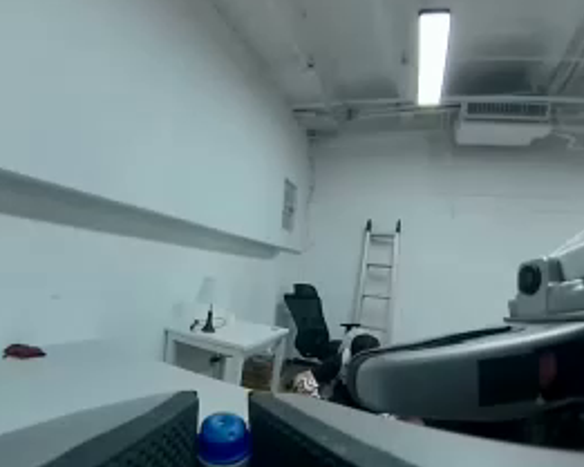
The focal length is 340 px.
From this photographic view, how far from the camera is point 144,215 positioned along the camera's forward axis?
5.612ft

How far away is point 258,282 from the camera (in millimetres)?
3354

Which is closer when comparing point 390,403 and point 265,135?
point 390,403

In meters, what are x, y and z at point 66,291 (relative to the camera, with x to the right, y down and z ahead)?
(-0.980, 0.264, 1.252)

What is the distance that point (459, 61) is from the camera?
3011mm

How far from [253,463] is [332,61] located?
3486 mm

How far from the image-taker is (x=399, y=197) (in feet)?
13.936

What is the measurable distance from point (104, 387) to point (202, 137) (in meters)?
1.575

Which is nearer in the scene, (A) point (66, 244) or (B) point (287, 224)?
(A) point (66, 244)

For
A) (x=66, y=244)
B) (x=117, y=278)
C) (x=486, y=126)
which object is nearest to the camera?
(x=66, y=244)

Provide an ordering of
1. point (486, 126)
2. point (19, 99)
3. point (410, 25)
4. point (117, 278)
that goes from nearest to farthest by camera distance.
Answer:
point (19, 99) → point (117, 278) → point (410, 25) → point (486, 126)

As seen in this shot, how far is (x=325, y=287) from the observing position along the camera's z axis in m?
4.299

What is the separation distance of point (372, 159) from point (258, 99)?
2.028 m

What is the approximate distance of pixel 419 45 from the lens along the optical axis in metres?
2.137

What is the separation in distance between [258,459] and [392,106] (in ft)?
13.372

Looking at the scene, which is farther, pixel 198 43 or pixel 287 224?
pixel 287 224

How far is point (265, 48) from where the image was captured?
103.71 inches

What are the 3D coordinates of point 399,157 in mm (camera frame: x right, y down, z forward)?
(1380, -955, 4310)

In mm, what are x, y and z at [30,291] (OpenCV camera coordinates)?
(-1030, 241, 1075)

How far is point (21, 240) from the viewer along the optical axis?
3.387 ft

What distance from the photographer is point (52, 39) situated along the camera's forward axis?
95.0 centimetres

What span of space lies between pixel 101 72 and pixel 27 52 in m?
0.369

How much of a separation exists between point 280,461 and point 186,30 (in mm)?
2224
